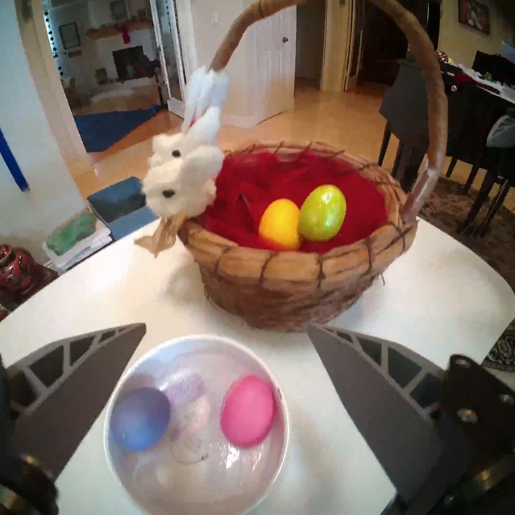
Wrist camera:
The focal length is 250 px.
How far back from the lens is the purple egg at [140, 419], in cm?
Approximately 16.5 cm.
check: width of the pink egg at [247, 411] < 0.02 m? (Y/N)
N.
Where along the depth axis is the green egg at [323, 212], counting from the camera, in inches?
Approximately 7.3 in.
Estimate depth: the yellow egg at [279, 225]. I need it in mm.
Approximately 209 mm.
